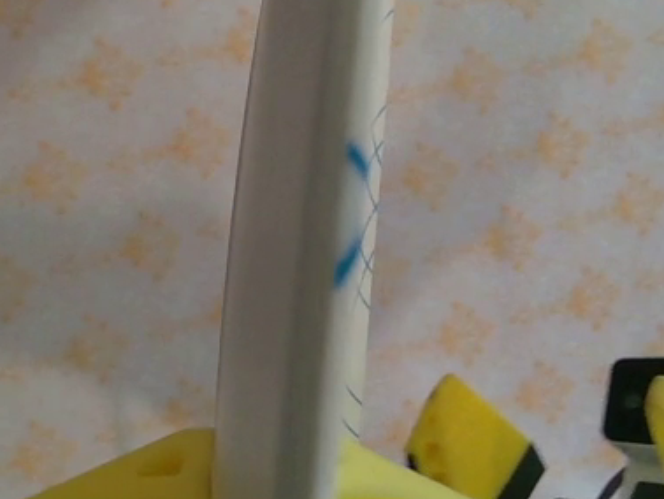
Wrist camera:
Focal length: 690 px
Question: What is the distance between point (x=547, y=195) and point (x=529, y=187), measured point to point (inches)? Reply in plain English.
Answer: That's roughly 0.7 inches.

Question: What is the distance between point (x=429, y=285) and point (x=584, y=39), measured point to point (inches)? Reply in plain English.
Answer: That's roughly 10.2 inches.

Question: What is the distance between point (x=368, y=466) and point (x=259, y=320), measured point to point (inches)? Reply in plain English.
Answer: That's roughly 1.0 inches.

Question: What's the range from the camera to point (x=584, y=39) (inches)? Reply in plain English.
Answer: Point (x=584, y=39) sits about 25.1 inches away.

Question: Could you estimate how far point (x=259, y=320) is from the camera (inches)? Reply in plain English.
Answer: Point (x=259, y=320) sits about 2.5 inches away.

Question: Depth to point (x=547, y=195), please. I need it in inches. Reply in plain English.
Answer: It's roughly 25.2 inches from the lens.

Question: Need to know the nearer one: point (x=16, y=44) or point (x=429, y=285). Reply in plain English.
Answer: Point (x=16, y=44) is closest.

